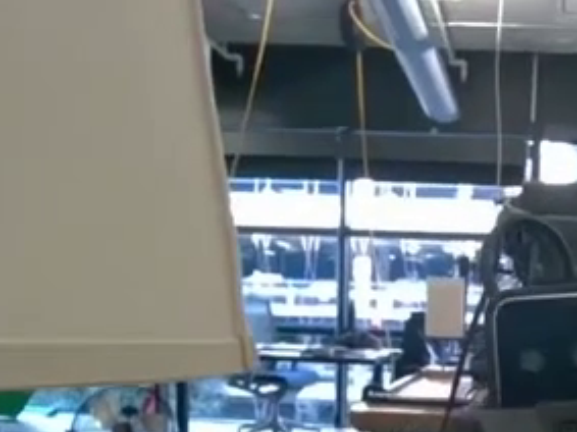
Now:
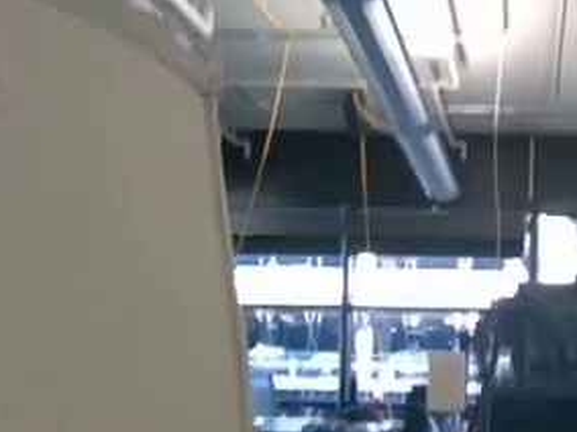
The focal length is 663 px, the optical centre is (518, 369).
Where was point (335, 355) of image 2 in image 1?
[333, 283]
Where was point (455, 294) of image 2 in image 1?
[455, 221]
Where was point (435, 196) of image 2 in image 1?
[434, 116]
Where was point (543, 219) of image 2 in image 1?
[545, 145]
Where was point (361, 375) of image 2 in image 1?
[360, 304]
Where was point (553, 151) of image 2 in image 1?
[557, 73]
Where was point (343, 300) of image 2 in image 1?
[340, 224]
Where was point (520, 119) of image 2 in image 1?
[524, 37]
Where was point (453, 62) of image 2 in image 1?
out of view
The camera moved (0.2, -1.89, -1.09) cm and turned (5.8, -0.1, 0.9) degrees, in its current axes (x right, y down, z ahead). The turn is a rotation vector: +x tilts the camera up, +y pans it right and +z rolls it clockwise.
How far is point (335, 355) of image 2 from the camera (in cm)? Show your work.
Match in image 1: (333, 283)
Lens distortion: small
Corrected for the turn = (333, 283) rotated by (-5.8, 0.1, -0.9) degrees = (335, 353)
Parallax in y = 353 - 355 = -2 px, too small to triangulate
Depth ≈ 459.5 cm
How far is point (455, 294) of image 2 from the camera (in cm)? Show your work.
Match in image 1: (455, 221)
Lens distortion: small
Corrected for the turn = (455, 221) rotated by (-5.8, 0.1, -0.9) degrees = (455, 291)
Parallax in y = 291 - 294 = -3 px, too small to triangulate
Depth ≈ 457.5 cm
